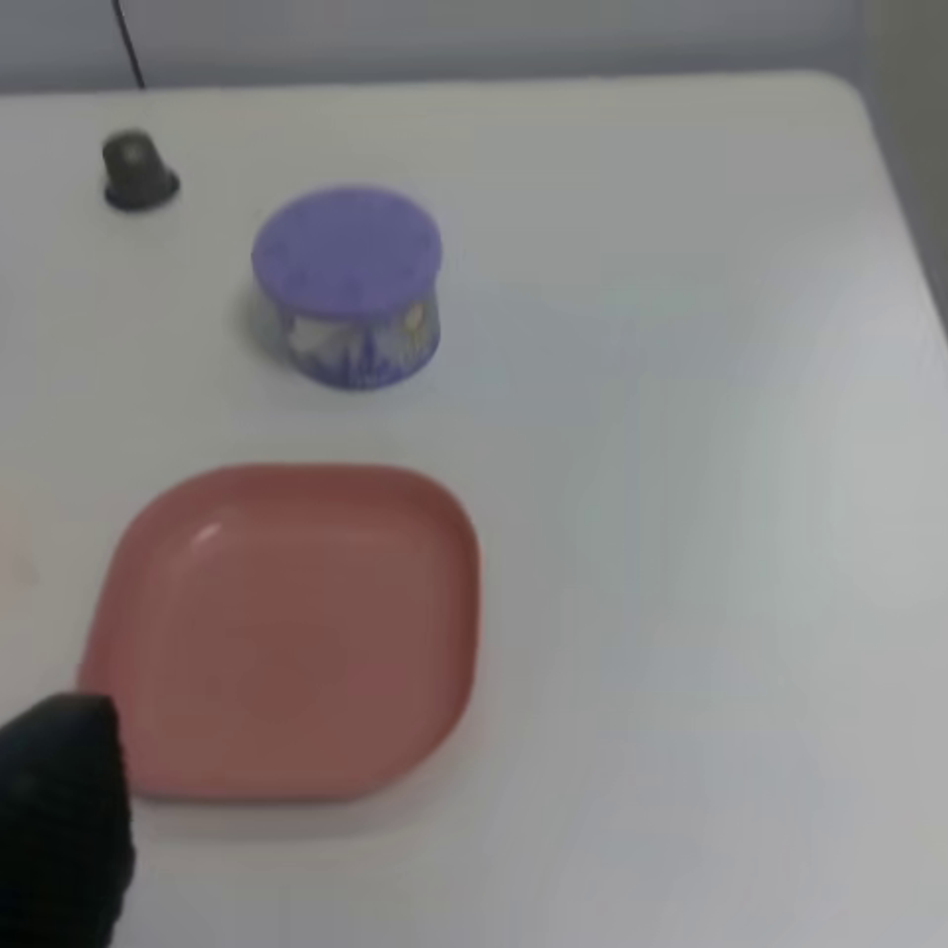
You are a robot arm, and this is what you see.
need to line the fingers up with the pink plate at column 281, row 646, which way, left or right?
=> Left
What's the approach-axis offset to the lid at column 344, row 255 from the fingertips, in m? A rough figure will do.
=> 0.39m
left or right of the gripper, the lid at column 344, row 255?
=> Left
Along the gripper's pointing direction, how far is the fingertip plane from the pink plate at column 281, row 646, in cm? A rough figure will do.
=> 28cm
